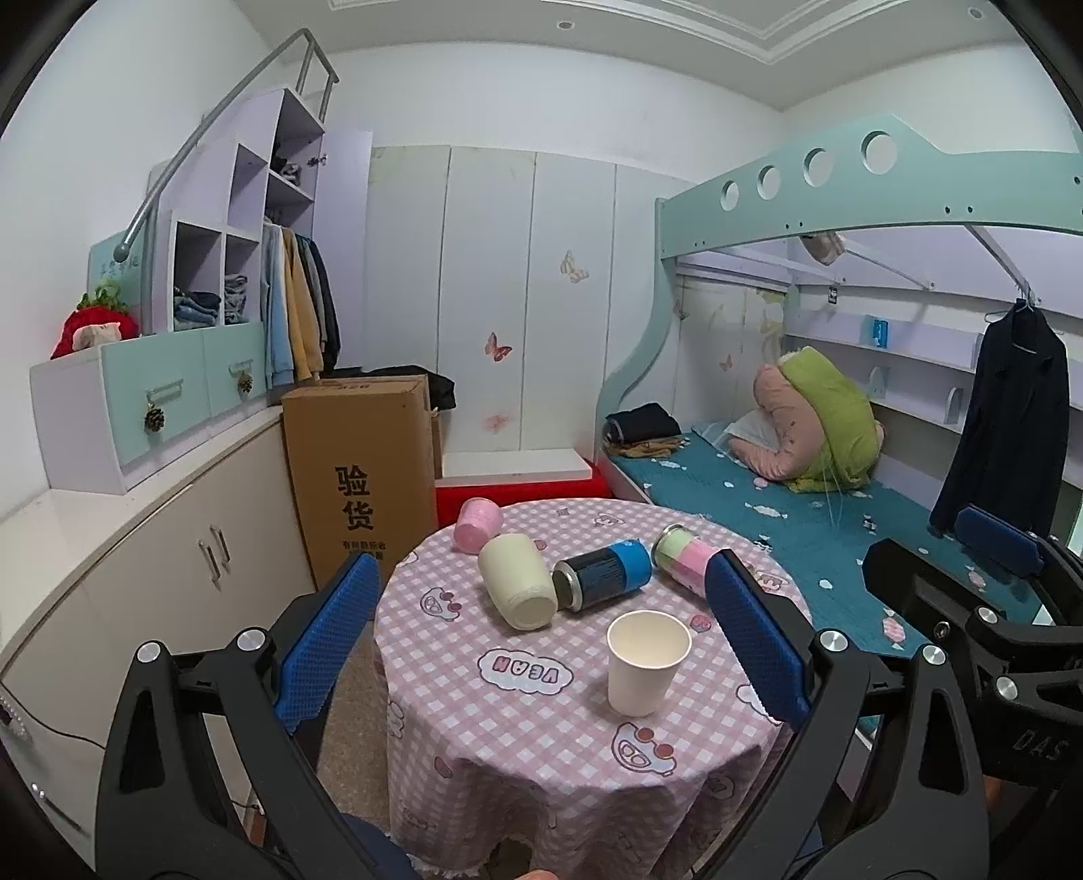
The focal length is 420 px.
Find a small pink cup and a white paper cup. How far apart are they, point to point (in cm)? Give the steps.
Small pink cup: pixel (479, 524), depth ≈ 58.0 cm
White paper cup: pixel (648, 643), depth ≈ 33.8 cm
Offset in the image plane ≈ 19.7 cm
Depth offset = 58.0 − 33.8 = 24.2 cm
Straight-line distance = √(offset in the image plane² + depth offset²) = √(19.7² + 24.2²) = 31.2 cm
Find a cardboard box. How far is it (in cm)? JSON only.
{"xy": [359, 438], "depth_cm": 114.1}
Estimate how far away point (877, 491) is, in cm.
139.4
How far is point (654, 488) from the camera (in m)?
1.512
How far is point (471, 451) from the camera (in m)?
1.969
